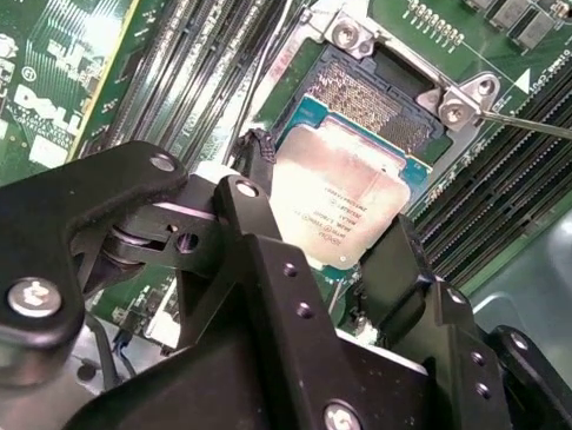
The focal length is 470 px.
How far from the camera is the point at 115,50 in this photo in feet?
0.440

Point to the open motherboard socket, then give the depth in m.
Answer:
(376, 105), 0.167 m

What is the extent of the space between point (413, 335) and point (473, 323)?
0.015 metres

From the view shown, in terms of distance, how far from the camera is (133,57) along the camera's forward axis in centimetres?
15.1

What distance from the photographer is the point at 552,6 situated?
5.87 inches

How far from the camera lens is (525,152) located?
0.171m

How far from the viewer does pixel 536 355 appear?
0.116m

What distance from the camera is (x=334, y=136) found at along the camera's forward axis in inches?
5.74

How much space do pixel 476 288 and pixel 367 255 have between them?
0.240 feet

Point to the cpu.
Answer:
[340,194]

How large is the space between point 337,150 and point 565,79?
8.3 centimetres

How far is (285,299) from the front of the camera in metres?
0.079

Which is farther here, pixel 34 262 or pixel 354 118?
pixel 354 118

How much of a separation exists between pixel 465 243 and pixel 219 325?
0.135m

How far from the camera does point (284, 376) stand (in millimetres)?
67

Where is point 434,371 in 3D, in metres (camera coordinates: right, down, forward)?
(0.030, 0.032, 0.094)

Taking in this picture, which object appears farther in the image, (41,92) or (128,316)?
(128,316)

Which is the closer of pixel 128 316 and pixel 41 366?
pixel 41 366

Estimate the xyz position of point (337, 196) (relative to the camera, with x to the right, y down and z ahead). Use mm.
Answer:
(16, -6, 149)
